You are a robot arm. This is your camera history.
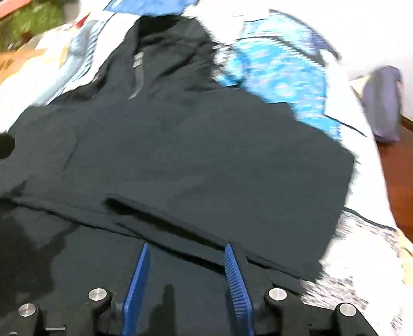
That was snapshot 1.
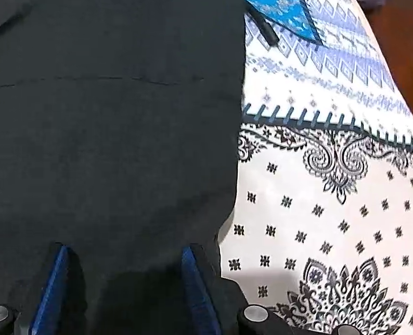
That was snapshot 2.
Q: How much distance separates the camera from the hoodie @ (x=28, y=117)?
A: Roughly 144 millimetres.
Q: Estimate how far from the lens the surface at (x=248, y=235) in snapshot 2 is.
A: Roughly 175 millimetres.
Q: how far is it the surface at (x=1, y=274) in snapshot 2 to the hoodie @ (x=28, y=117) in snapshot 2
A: Roughly 81 millimetres.
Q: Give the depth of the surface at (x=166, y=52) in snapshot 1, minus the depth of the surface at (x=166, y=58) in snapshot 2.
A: 197 millimetres.
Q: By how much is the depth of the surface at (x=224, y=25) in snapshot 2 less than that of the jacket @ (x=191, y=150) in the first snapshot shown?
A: 71 millimetres.
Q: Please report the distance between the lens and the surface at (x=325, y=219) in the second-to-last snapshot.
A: Roughly 204 millimetres.
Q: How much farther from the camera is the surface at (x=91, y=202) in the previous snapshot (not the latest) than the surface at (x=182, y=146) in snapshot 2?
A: 54 millimetres.
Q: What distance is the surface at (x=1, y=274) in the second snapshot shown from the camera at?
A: Roughly 115 millimetres.
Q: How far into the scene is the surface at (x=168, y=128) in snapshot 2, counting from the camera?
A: Roughly 158 millimetres.
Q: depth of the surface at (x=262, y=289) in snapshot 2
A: Roughly 162 millimetres.
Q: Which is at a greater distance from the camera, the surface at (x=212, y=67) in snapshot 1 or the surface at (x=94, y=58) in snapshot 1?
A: The surface at (x=94, y=58) in snapshot 1.
